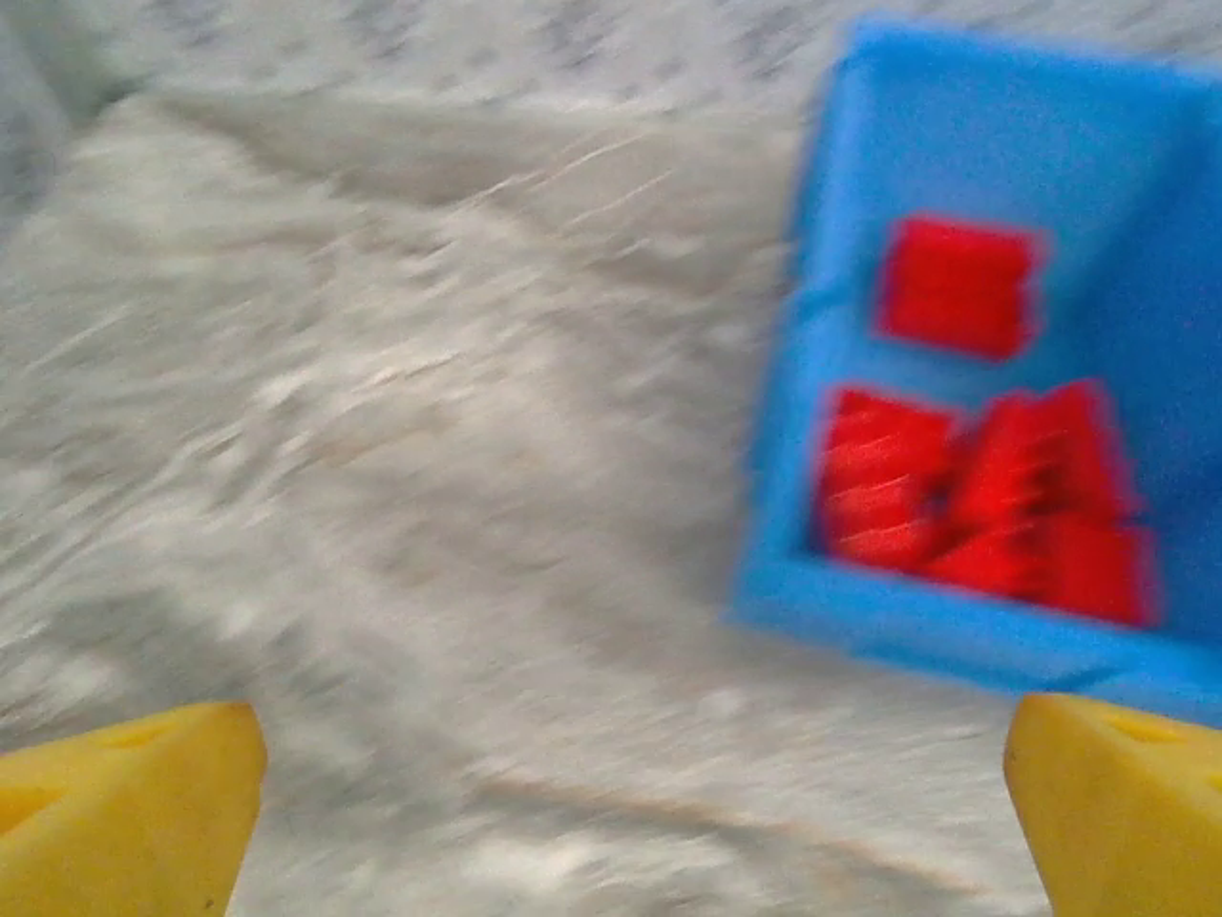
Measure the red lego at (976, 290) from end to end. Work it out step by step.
Real span ≈ 6.4 cm
Edges: (884, 275), (1027, 299)
Span in the image = sqrt((1027 - 884)^2 + (299 - 275)^2) = 145 px
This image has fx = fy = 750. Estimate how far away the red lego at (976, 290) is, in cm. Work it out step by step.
Depth = focal length * real span / span in the image = 750 * 6.4 / 145 = 33.1 cm
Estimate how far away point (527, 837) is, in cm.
23.6
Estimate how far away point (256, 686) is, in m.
0.259
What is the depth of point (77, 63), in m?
0.459
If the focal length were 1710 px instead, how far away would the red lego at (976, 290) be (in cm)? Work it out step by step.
Depth = focal length * real span / span in the image = 1710 * 6.4 / 145 = 75.5 cm
